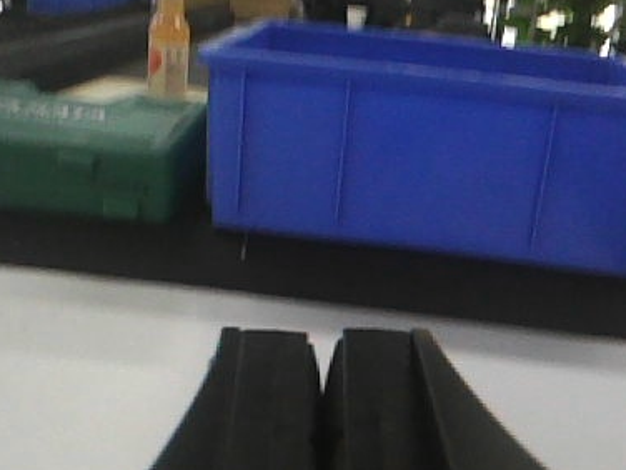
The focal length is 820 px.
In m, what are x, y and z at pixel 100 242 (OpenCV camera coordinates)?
(-0.204, 0.007, 0.802)

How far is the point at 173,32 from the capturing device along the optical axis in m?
1.222

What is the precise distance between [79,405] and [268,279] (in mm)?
246

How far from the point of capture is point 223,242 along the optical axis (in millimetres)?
806

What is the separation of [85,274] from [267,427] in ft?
2.374

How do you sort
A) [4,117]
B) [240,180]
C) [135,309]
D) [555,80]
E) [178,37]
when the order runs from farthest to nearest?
1. [178,37]
2. [555,80]
3. [4,117]
4. [240,180]
5. [135,309]

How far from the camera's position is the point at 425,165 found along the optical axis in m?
0.767

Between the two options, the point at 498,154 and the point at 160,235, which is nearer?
the point at 498,154

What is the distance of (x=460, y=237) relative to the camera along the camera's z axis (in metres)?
0.786

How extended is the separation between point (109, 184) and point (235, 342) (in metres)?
0.713

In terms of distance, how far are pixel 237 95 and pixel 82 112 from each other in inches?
9.16

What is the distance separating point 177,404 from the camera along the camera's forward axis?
0.592 meters

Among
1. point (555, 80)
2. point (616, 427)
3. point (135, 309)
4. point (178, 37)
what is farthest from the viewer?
point (178, 37)

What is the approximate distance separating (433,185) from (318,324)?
170 mm

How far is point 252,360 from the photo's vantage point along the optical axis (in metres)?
0.107

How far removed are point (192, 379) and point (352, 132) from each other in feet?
0.904

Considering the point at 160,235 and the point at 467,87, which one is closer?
the point at 467,87

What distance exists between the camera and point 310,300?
77.2cm

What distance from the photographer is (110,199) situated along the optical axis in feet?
2.627

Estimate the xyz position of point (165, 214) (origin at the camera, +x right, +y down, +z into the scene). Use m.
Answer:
(-0.144, -0.021, 0.808)

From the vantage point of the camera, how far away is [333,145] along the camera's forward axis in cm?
77.2

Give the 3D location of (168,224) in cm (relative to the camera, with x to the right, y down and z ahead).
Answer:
(-14.3, -1.1, 82.1)
